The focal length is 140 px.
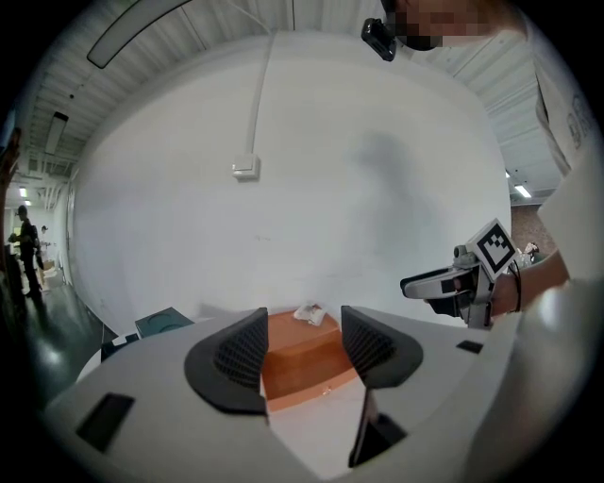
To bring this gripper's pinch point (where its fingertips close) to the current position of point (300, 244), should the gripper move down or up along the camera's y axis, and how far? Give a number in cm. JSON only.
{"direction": "up", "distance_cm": 3.6}

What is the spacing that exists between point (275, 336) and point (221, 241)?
0.394 metres

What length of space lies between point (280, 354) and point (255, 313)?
1.101ft

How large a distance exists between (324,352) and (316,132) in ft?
2.467

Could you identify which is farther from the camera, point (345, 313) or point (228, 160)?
point (228, 160)

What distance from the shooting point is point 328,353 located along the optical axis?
0.336 m

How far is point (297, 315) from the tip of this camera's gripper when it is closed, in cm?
35.3

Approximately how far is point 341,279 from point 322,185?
0.356 meters

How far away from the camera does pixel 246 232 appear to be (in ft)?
1.663

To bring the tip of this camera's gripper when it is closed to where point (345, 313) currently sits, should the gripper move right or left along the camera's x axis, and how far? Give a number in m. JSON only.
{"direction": "right", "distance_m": 0.021}

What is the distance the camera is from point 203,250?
1.685 ft

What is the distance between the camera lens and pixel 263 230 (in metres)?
0.506

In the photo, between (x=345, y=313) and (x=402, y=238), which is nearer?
(x=345, y=313)

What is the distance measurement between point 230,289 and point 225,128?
0.683 metres

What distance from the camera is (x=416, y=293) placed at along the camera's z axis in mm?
172

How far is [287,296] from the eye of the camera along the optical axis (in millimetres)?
520

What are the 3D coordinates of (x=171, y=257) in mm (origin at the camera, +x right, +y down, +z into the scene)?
(-614, 80, 519)

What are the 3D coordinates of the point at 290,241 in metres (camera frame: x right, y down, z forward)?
(-0.049, 0.007, 0.509)

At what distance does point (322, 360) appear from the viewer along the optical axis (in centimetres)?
31.1

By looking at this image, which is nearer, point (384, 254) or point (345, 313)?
point (345, 313)

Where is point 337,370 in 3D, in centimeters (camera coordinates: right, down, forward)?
(8.4, 32.6, 27.7)

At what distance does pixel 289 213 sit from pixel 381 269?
0.414 m

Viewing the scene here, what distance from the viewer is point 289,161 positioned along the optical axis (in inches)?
19.21

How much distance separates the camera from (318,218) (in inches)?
19.79

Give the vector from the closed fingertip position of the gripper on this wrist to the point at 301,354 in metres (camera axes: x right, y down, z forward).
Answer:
(-0.014, 0.265, 0.223)
